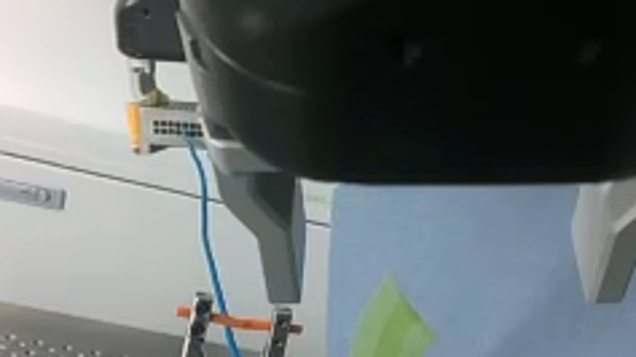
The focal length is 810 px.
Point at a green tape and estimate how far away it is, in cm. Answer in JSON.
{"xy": [393, 336], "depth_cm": 72.8}
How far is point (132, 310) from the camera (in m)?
1.130
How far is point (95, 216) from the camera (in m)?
1.094
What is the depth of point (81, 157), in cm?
109.4
